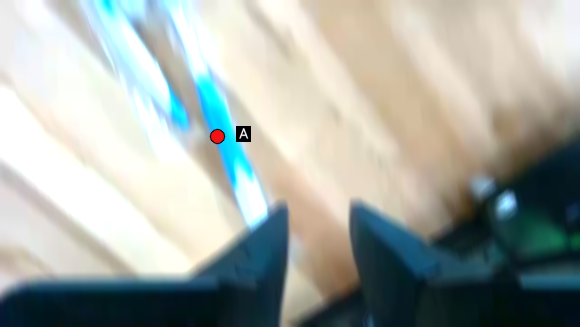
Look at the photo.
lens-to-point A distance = 6.3 inches.
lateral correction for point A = Left 2.1 inches.
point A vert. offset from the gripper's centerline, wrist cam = Up 0.5 inches.
